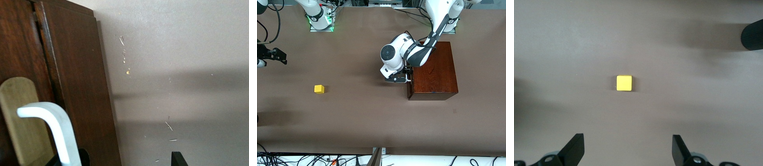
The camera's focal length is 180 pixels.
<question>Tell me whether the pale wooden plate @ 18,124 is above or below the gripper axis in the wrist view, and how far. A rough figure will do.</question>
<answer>Should be 40 millimetres up.</answer>
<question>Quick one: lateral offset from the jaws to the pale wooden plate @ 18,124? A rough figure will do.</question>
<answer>That's 71 millimetres left.</answer>
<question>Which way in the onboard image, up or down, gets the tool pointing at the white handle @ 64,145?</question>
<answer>Should be up.</answer>
